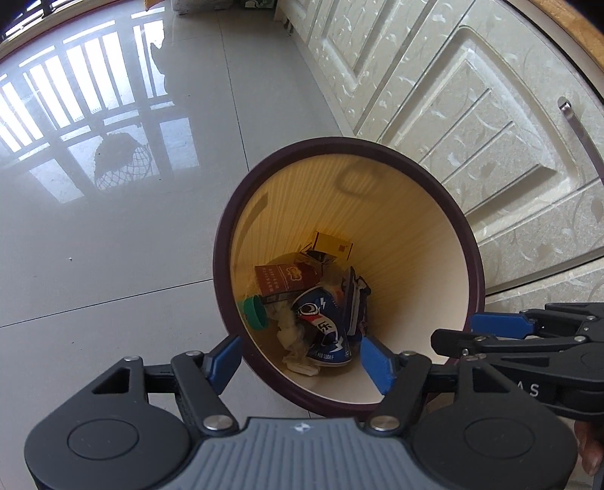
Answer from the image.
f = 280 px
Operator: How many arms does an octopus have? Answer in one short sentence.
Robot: An octopus has eight arms.
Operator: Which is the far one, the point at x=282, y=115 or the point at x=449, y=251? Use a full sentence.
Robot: As for the point at x=282, y=115 and the point at x=449, y=251, the farther away is the point at x=282, y=115.
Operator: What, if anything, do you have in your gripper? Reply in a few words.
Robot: Nothing that I can see.
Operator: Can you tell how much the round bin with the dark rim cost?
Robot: No, I can't tell its price from what I see.
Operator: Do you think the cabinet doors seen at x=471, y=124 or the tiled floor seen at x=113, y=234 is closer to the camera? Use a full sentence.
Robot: Comparing the cabinet doors seen at x=471, y=124 with the tiled floor seen at x=113, y=234, the nearer to the camera is the cabinet doors.
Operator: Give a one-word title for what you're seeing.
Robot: Trash
